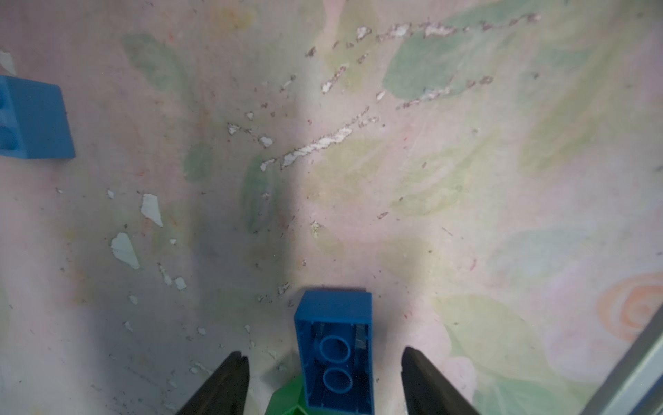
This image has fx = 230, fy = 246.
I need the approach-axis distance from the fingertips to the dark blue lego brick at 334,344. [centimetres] 0.5
